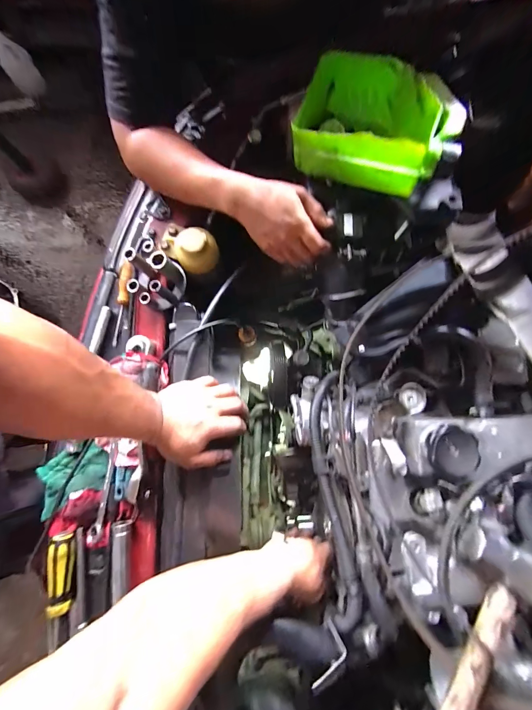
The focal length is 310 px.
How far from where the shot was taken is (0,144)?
1795mm

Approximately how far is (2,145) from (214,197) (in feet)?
7.22

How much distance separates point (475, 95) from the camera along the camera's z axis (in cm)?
51.3

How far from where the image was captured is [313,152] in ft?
1.42

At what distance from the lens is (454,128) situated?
1.324 ft

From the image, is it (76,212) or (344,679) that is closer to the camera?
(344,679)

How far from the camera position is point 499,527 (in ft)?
1.25

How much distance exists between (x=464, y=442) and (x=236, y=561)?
0.33 meters

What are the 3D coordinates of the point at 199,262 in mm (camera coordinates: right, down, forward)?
(-112, -156, 518)

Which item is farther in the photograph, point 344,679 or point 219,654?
point 344,679

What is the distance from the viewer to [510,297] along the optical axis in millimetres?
420

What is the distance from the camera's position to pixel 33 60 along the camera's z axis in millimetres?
1640

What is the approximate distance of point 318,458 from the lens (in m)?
0.43

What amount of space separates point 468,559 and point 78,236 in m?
2.03

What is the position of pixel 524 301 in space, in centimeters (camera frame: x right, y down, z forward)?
(34.3, -7.1, 40.8)

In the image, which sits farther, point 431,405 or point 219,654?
point 431,405

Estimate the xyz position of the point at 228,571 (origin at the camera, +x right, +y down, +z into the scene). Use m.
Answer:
(-0.046, 0.265, 0.376)

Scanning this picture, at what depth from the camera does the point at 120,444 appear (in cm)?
45.2

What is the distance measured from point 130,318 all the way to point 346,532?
470 mm

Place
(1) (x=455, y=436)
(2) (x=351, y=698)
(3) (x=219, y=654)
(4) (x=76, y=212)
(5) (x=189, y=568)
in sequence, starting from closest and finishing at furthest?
(3) (x=219, y=654), (5) (x=189, y=568), (1) (x=455, y=436), (2) (x=351, y=698), (4) (x=76, y=212)

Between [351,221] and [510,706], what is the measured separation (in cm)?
60.7

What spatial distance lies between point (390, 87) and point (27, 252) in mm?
1962

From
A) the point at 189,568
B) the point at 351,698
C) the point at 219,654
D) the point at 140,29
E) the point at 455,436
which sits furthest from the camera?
the point at 351,698
